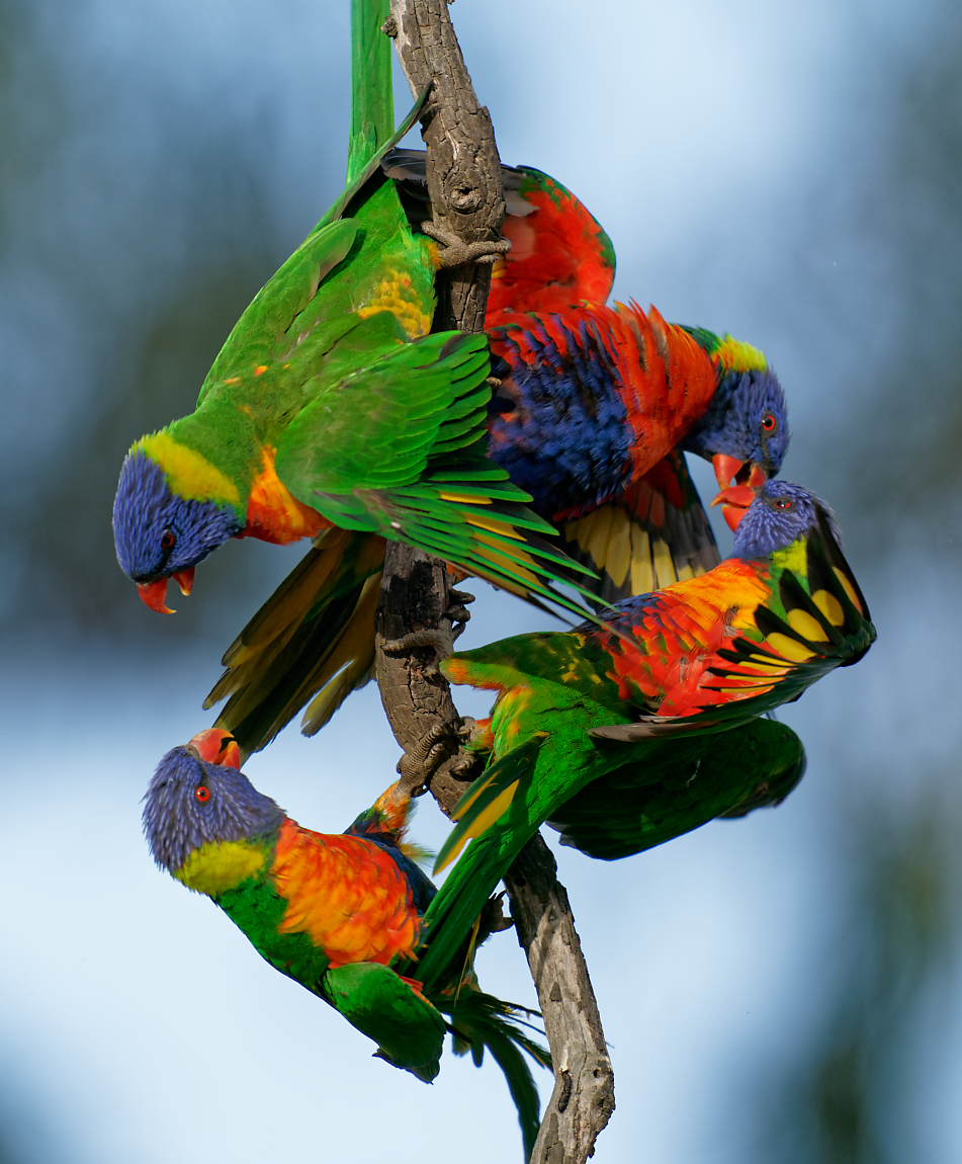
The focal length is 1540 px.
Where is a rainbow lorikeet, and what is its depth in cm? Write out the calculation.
Location: (549, 443)
Opposite edges: (238, 732), (680, 327)
Apparent span = √((680 − 238)² + (732 − 327)²) = 599 px
Real span ≈ 19.5 cm
Distance from the camera = focal length × real span ÷ apparent span = 1540 × 19.5 ÷ 599 = 50.1 cm
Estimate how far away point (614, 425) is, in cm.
49.1
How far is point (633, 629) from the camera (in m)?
0.439
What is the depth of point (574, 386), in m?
0.483
